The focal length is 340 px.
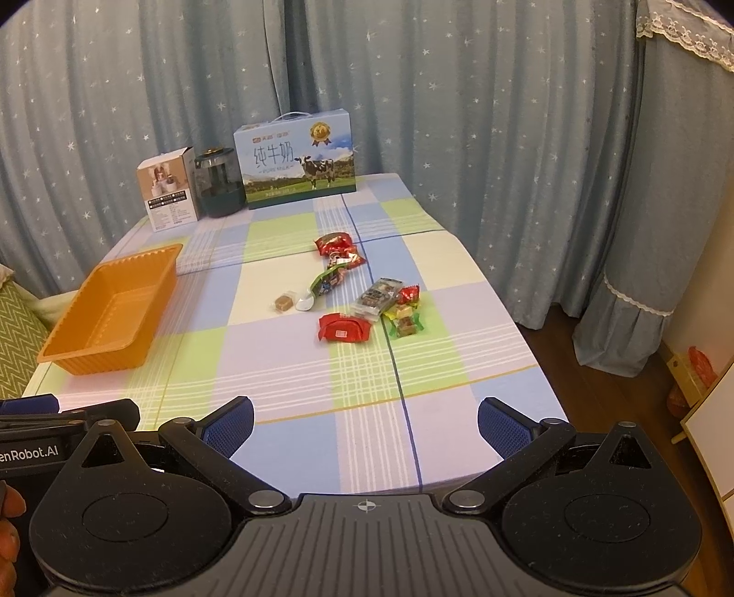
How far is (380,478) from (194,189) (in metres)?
0.806

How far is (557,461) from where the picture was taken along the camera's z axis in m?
0.070

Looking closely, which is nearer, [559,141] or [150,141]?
[150,141]

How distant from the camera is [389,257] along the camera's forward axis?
569 millimetres

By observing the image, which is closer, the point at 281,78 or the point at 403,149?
the point at 281,78

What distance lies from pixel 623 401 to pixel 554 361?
0.379m

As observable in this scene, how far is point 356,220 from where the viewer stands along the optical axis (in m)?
0.683

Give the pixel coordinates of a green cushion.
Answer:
(14,335)

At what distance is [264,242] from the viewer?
25.41 inches

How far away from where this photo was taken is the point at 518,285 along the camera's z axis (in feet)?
4.454

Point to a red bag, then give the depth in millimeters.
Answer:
[334, 244], 579 millimeters

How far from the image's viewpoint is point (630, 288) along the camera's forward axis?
1009 millimetres

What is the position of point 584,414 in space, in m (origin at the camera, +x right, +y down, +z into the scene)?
(0.859, 0.379, 1.116)

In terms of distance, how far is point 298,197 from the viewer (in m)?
0.799

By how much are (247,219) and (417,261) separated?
43.3 centimetres

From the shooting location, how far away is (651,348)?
3.505 feet

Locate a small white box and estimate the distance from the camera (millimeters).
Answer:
(168, 188), 706 millimeters

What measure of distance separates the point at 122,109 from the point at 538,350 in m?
1.816

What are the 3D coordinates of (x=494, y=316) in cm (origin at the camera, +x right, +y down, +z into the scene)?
(17.2, -0.2, 44.0)

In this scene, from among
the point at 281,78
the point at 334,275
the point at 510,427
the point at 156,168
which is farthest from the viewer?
the point at 281,78

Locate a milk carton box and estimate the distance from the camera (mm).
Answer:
[296,164], 747 mm

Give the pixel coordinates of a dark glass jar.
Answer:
(218, 188)

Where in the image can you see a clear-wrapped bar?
(380, 294)
